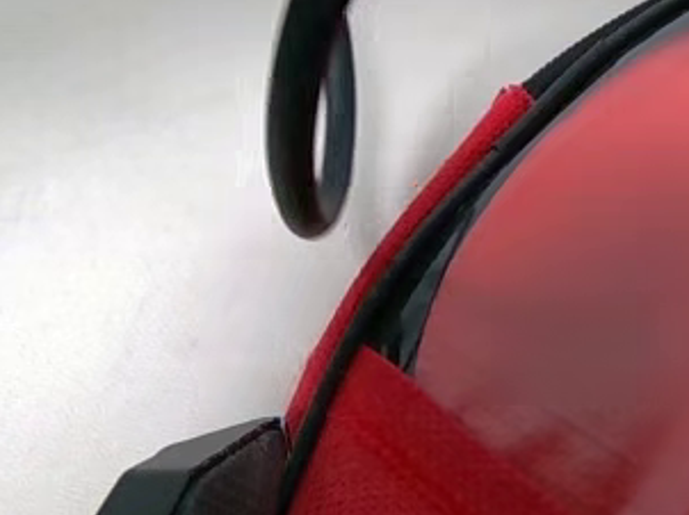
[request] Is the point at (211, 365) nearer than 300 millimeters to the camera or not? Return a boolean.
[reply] true
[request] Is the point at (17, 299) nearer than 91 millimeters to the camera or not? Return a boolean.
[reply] false
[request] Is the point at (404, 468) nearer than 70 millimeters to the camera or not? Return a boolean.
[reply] false
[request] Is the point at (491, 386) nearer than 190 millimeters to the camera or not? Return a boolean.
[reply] true
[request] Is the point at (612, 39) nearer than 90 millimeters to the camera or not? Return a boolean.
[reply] false
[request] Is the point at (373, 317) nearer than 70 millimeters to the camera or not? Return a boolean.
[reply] false
